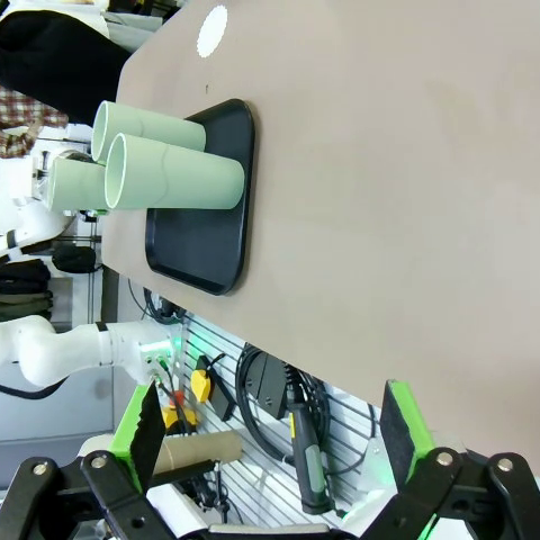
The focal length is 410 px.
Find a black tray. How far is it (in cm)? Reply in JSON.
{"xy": [194, 246], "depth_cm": 61.9}
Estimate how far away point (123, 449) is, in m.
0.108
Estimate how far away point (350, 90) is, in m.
0.360
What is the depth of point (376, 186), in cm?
34.2
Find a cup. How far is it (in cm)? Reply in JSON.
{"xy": [149, 173], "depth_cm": 41.9}
